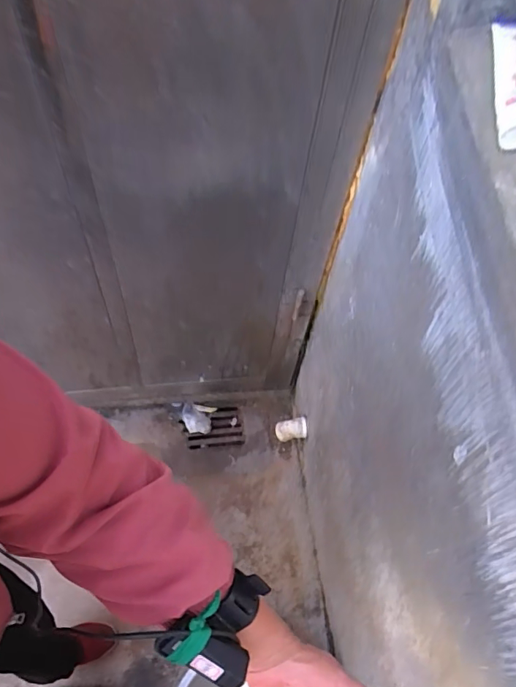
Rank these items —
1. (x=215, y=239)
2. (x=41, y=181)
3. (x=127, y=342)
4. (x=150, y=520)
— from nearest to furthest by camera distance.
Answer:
(x=150, y=520)
(x=41, y=181)
(x=215, y=239)
(x=127, y=342)

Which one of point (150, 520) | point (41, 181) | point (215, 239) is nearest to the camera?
point (150, 520)

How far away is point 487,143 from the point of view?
61.1 centimetres

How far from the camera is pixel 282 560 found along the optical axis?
125.8cm

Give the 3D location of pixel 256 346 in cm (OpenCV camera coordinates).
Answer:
(-1.6, 4.0, 131.2)

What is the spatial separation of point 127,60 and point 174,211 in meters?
0.246

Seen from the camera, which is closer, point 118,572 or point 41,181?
point 118,572

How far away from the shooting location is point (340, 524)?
3.582 feet

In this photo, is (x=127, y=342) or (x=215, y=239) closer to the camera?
(x=215, y=239)

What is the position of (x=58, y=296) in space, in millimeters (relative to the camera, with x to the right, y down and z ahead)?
(-415, -72, 1079)

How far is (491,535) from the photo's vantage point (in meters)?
0.525

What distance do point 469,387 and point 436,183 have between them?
0.820ft

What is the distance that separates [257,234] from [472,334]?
56.4 cm

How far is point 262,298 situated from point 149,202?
32.6 cm

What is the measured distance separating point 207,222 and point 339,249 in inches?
9.90

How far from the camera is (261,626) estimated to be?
39.6cm

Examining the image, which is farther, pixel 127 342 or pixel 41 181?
pixel 127 342

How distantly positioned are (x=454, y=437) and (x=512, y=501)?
123 millimetres

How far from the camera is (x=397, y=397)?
815 mm

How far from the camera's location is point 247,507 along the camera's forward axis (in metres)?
1.355

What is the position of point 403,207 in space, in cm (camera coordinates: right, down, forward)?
(18.3, -14.9, 80.6)

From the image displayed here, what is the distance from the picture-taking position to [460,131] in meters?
0.668

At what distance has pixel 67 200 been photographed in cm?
92.8
